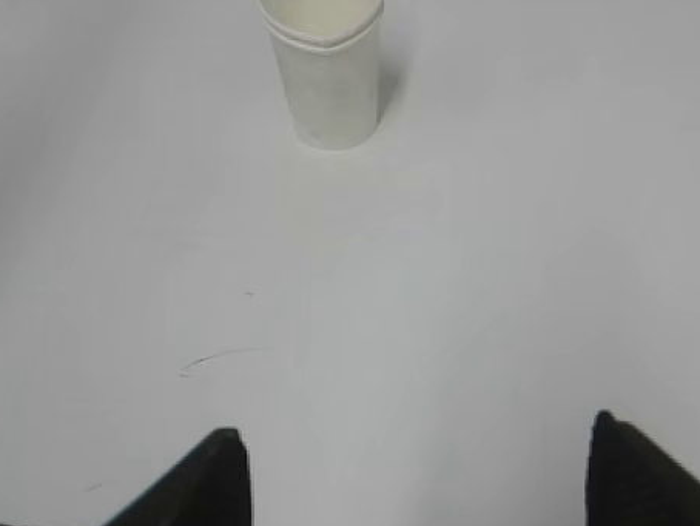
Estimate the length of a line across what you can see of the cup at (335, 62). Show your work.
Physical size ≈ 5.9 cm
Endpoints: (276, 62), (380, 62)
Size in pixels = 380 - 276 = 104 px
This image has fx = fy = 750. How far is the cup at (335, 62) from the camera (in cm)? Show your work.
Distance = focal length * physical size / size in pixels = 750 * 5.9 / 104 = 42.5 cm
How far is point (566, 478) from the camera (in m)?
0.35
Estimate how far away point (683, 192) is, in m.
0.45
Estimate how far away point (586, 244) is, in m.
0.43
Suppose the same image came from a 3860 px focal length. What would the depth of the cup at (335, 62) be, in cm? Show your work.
Distance = focal length * physical size / size in pixels = 3860 * 5.9 / 104 = 219.0 cm
